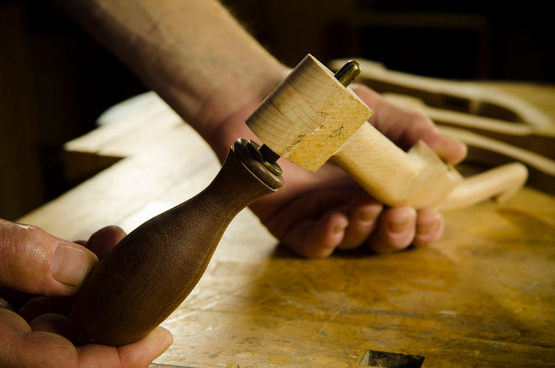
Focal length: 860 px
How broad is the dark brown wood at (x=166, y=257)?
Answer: 0.036 m
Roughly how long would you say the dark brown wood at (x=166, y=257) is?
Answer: 0.110 m
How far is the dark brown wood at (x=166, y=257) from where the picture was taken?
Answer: 0.391 m
